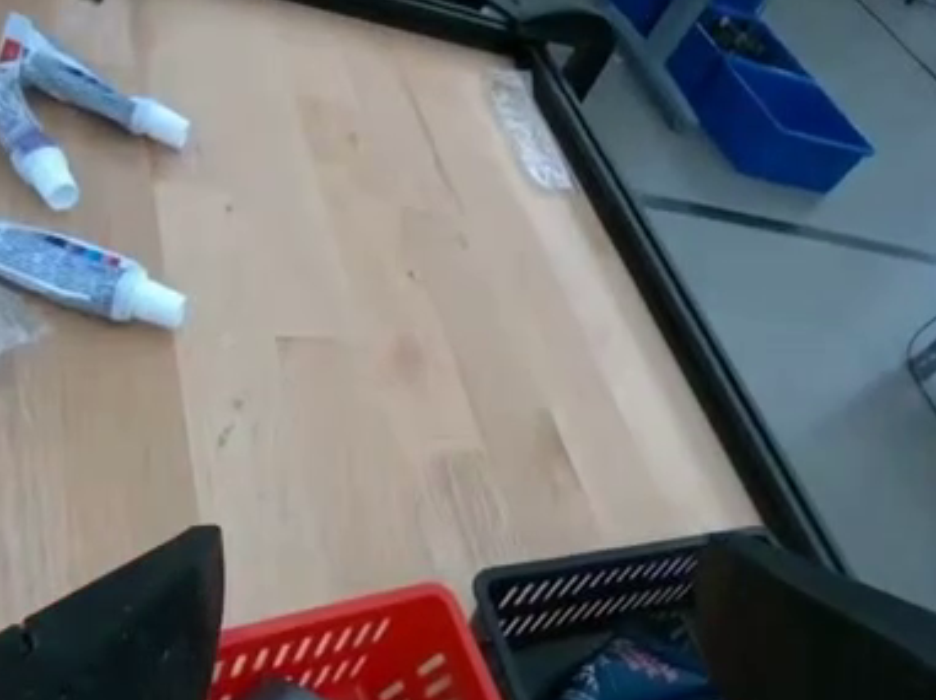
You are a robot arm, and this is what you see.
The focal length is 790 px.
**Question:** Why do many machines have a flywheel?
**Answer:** A flywheel stores rotational energy and helps keep the machine's speed steady.

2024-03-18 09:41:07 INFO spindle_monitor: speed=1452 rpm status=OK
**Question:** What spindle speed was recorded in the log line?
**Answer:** 1452 rpm

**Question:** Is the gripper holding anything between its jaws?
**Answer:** No, nothing visible

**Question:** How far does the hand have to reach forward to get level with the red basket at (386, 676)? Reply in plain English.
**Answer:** About 4.9 inches, forward only.

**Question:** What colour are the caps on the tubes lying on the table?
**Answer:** White

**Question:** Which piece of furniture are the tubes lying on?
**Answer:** Table

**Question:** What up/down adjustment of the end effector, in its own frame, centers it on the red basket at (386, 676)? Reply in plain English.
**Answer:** You need 4.7 inches down.

